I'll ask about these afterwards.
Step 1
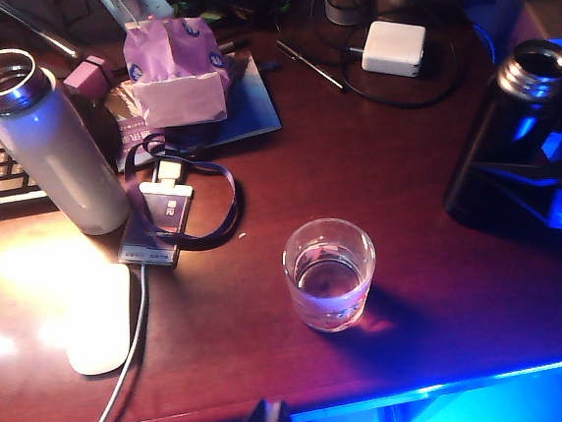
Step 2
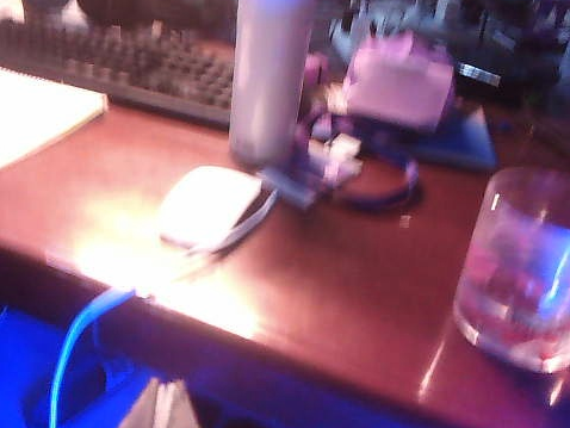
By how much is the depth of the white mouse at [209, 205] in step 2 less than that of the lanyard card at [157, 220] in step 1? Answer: 7.0 centimeters.
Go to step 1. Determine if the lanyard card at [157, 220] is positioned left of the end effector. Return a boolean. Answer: True
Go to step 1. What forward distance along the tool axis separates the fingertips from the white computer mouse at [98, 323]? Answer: Approximately 27.5 centimeters.
